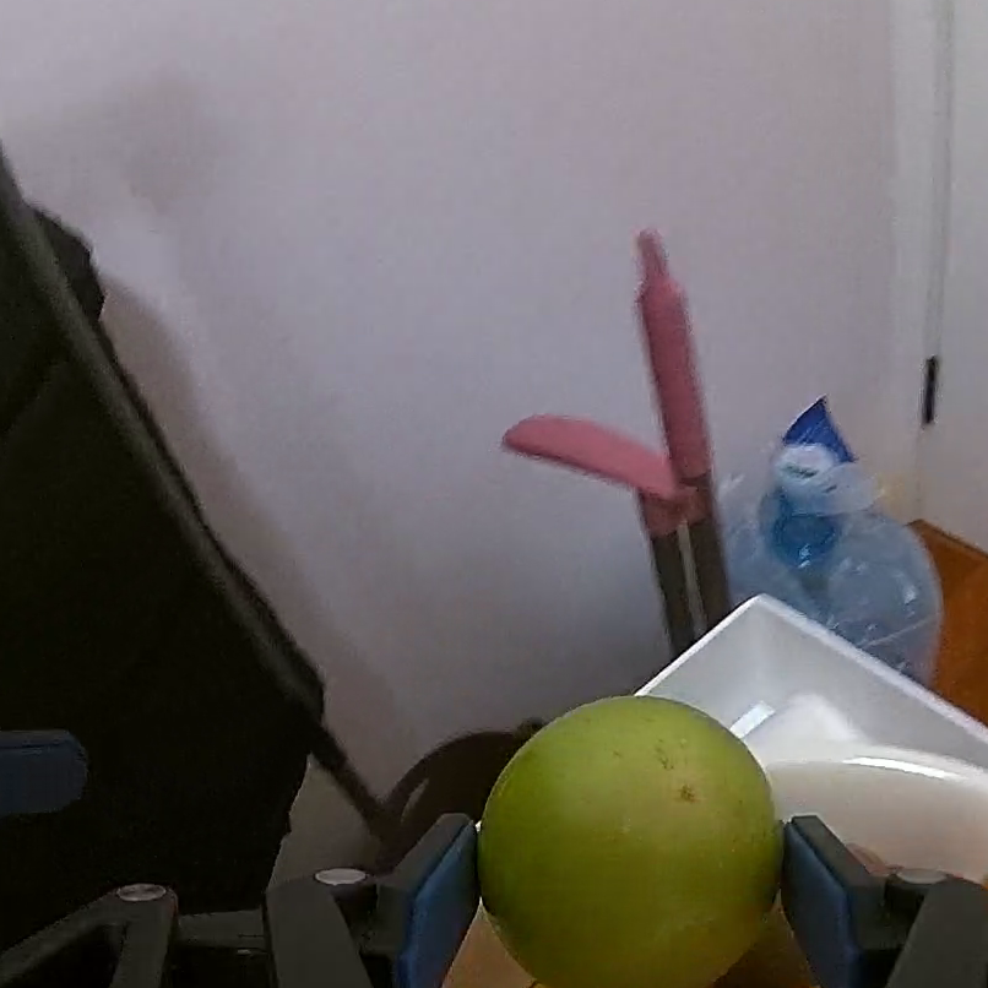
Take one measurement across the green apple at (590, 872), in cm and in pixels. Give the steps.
Actual size ≈ 4.4 cm
Edges: (493, 921), (767, 784)
Size in the image = sqrt((767 - 493)^2 + (921 - 784)^2) = 306 px
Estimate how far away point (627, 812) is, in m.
0.119
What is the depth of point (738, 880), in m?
0.121
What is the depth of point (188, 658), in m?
0.471
